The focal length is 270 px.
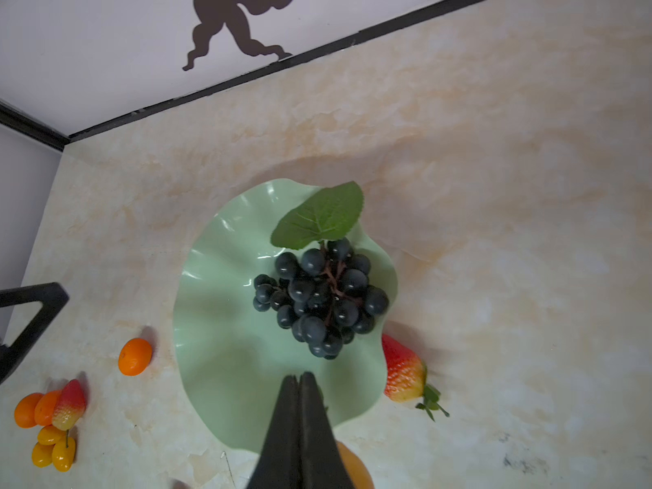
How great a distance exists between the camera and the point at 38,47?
1.329 feet

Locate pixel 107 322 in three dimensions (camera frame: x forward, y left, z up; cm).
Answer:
(40.2, 34.3, -11.5)

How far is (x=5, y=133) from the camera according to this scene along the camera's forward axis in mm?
538

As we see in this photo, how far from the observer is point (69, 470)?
36.3cm

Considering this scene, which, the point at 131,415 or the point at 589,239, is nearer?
the point at 589,239

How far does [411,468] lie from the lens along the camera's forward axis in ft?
0.784

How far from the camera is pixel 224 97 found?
1.393 ft

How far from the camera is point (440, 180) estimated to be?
281 millimetres

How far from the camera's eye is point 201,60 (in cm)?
43.2

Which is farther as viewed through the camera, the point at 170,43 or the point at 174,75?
the point at 174,75

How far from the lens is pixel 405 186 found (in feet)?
0.960

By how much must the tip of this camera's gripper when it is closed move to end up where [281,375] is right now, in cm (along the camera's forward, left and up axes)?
(19.2, 3.7, -8.0)

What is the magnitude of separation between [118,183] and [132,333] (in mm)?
273

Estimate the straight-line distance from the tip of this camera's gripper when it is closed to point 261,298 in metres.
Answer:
0.178

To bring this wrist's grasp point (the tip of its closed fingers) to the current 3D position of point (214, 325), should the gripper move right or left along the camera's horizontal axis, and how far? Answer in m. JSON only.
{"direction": "left", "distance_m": 0.114}

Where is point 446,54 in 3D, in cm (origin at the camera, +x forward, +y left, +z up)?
(30.9, -13.0, 19.7)

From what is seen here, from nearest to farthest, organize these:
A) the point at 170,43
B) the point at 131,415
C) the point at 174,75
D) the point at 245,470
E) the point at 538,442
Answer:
the point at 538,442, the point at 245,470, the point at 131,415, the point at 170,43, the point at 174,75

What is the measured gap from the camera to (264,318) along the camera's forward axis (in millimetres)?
312

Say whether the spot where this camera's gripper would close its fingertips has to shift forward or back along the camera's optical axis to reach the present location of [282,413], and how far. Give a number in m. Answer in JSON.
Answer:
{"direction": "back", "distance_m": 0.020}

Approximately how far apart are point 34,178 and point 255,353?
2.402ft

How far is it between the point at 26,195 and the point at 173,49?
519 millimetres

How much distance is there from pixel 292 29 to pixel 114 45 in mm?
304

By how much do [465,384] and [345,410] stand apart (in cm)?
10.4

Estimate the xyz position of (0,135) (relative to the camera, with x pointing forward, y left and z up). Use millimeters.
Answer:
(530, 727, 228)

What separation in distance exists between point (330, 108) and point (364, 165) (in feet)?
0.304

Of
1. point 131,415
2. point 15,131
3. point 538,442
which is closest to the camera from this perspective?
point 538,442

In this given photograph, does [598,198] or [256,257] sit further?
[256,257]
